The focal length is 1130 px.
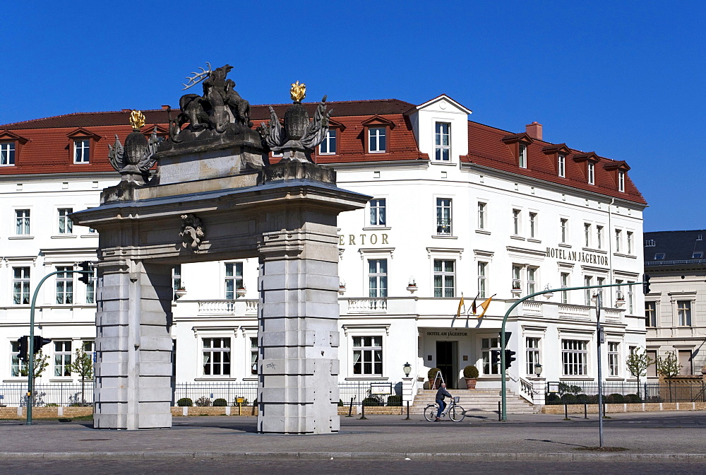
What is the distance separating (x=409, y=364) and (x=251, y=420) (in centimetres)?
1258

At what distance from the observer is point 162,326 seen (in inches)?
1284

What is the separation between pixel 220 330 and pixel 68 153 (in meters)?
13.1

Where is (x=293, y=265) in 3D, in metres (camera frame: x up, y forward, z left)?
(-0.70, 28.25, 1.49)

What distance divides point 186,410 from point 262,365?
24227 mm

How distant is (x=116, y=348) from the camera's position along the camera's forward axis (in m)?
31.9

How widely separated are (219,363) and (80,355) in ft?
23.3

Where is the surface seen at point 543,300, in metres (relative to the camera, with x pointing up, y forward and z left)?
(-3.44, 61.34, -10.35)

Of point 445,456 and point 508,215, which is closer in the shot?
point 445,456

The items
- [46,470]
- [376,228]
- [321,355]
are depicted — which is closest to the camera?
[46,470]

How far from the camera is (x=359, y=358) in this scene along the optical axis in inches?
2227

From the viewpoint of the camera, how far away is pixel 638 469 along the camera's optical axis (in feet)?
63.1

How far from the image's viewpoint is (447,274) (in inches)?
2267

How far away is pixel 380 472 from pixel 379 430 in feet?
46.0

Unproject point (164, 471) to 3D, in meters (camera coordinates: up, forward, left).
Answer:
(-4.01, 19.34, 3.23)

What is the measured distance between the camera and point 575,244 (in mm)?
65438

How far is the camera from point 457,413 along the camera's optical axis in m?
46.2

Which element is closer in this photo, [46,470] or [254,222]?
[46,470]

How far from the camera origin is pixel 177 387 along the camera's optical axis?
186ft

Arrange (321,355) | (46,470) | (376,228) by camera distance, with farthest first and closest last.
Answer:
(376,228), (321,355), (46,470)

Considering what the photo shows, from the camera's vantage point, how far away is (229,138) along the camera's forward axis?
3009 cm

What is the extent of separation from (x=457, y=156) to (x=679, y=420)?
18.7 metres
